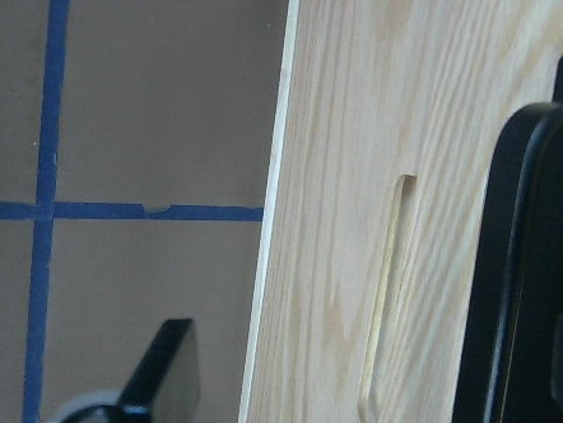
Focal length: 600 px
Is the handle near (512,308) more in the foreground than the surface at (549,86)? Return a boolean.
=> true
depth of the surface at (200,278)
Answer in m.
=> around 0.382 m
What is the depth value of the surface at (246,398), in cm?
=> around 40.7 cm
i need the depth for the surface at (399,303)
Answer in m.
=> around 0.244 m
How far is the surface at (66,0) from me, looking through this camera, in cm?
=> around 31.5 cm
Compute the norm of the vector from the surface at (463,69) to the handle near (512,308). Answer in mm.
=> around 99 mm
